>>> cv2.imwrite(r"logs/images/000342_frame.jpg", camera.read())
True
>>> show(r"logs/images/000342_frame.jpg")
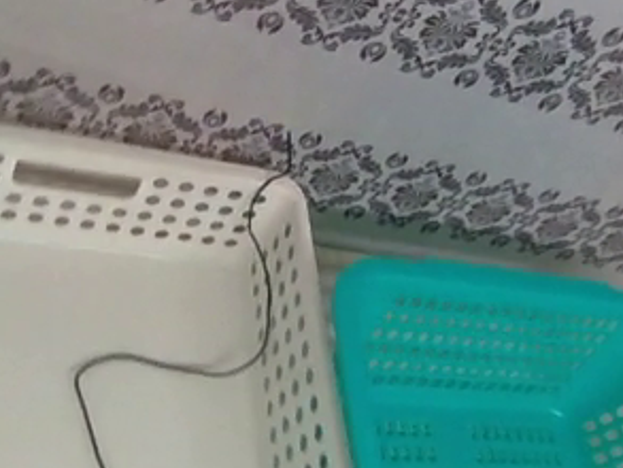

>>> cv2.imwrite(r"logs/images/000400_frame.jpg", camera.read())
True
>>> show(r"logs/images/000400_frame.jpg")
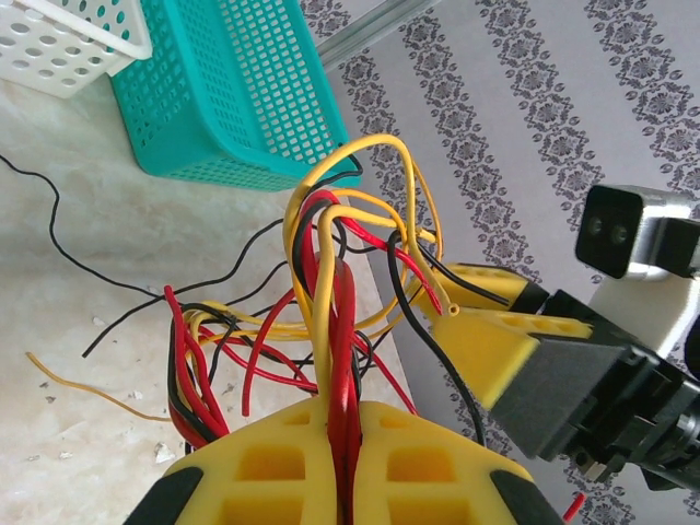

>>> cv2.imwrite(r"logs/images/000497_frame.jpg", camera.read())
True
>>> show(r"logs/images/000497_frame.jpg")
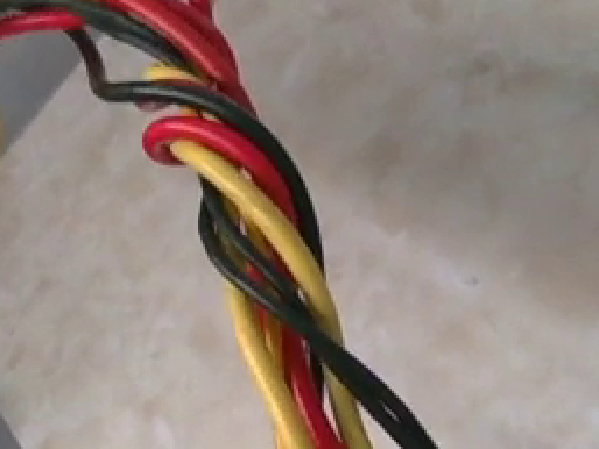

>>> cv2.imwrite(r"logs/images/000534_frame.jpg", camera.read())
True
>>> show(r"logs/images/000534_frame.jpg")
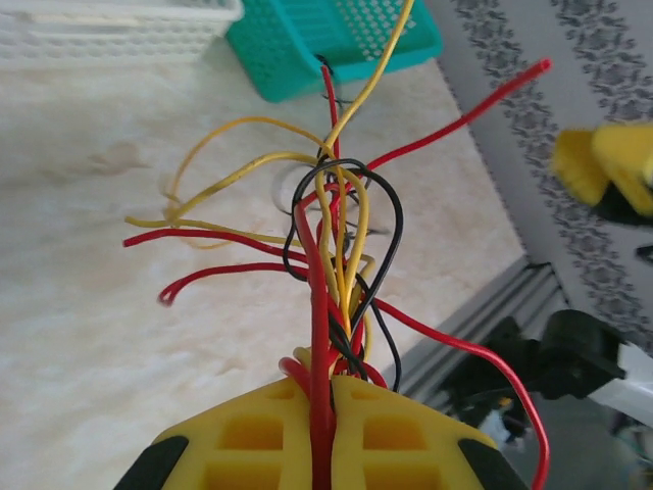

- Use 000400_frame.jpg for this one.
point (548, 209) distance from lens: 671 millimetres.
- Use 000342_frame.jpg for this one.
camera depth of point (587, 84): 474 millimetres.
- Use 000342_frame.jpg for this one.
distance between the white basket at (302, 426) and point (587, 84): 246 millimetres.
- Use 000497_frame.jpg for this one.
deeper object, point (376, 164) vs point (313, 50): Point (313, 50).
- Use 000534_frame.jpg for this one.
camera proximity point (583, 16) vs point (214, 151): Point (214, 151).
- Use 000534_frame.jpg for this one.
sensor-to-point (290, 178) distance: 426 millimetres.
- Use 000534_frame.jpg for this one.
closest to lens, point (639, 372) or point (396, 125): Point (639, 372).
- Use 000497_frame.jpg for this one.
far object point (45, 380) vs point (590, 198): Point (45, 380).
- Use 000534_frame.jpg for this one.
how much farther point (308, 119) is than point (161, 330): 164 millimetres.
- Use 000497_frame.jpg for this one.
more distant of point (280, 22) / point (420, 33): Point (280, 22).
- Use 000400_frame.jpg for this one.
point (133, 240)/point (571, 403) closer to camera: Point (571, 403).
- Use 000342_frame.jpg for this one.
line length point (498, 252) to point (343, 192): 146 millimetres.
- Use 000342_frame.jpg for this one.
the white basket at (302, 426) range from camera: 441 millimetres.
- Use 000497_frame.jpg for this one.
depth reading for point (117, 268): 480 millimetres.
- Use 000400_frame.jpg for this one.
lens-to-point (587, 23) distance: 652 millimetres.
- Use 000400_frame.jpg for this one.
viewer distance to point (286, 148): 522 millimetres.
